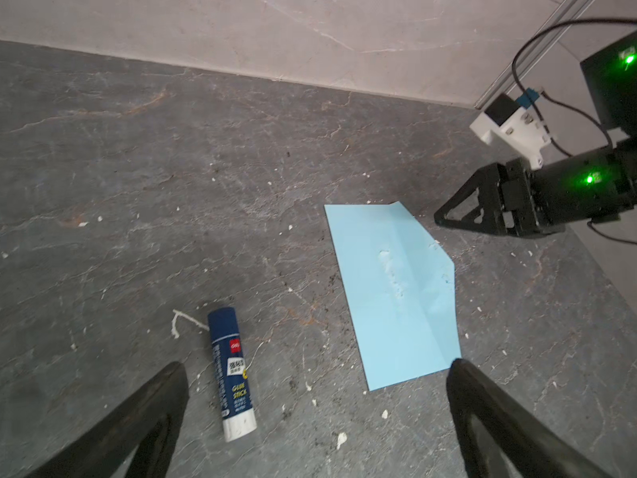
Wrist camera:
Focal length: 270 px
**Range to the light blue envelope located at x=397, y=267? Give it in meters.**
0.367m, roughly.

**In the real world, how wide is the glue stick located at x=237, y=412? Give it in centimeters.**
Approximately 2.4cm.

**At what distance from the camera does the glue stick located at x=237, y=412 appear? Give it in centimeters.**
21.5cm.

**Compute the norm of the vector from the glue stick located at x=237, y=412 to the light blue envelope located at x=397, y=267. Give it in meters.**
Around 0.246m.

